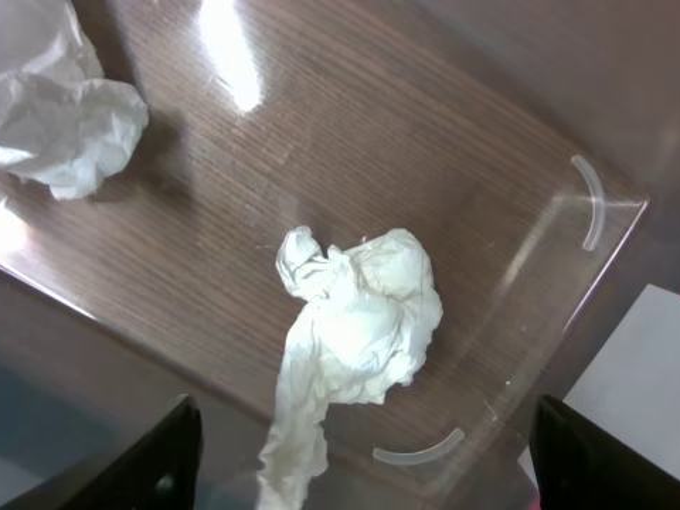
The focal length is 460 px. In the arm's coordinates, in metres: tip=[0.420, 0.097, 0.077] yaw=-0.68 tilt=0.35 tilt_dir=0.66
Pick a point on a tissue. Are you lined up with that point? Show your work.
Tissue: pixel (371, 313)
Going straight down, the gripper lands at: (353, 342)
Error right in the picture: about 0.005 m
Error up in the picture: about 0.009 m
Picture right, in the arm's axes = (cos(yaw), sin(yaw)) = (cos(-0.68), sin(-0.68)) = (0.778, -0.629)
Picture up, in the arm's axes = (-sin(yaw), cos(yaw)) = (0.629, 0.778)
Move = error right * picture right + error up * picture up = 0.005 * (0.778, -0.629) + 0.009 * (0.629, 0.778) = (0.010, 0.004) m
Target = tip + move = (0.420, 0.097) + (0.010, 0.004) = (0.430, 0.101) m
Length of the move = sqrt(0.010^2 + 0.004^2) = 0.011 m
Lined up (within 0.02 m)? 0.011 < 0.02, so yes
